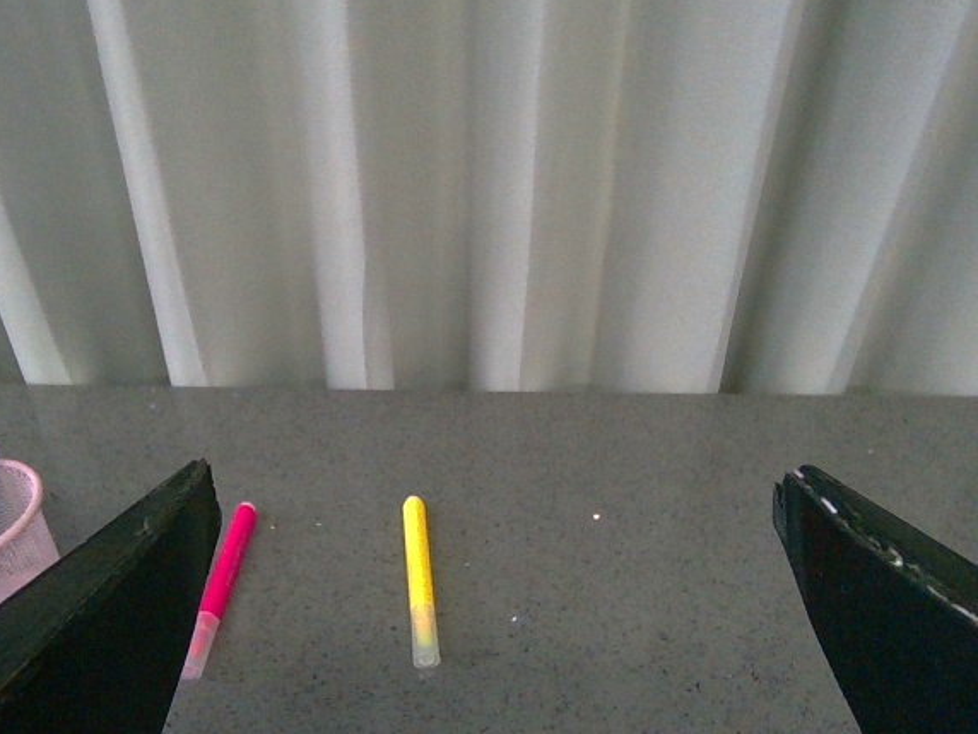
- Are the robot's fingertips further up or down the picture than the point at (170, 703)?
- up
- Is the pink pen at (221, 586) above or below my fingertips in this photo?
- below
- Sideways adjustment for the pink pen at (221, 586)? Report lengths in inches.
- left 5.6 in
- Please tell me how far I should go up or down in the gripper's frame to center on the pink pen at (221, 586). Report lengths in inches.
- down 11.4 in
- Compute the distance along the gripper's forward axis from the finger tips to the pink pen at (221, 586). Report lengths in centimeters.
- ~21.8 cm
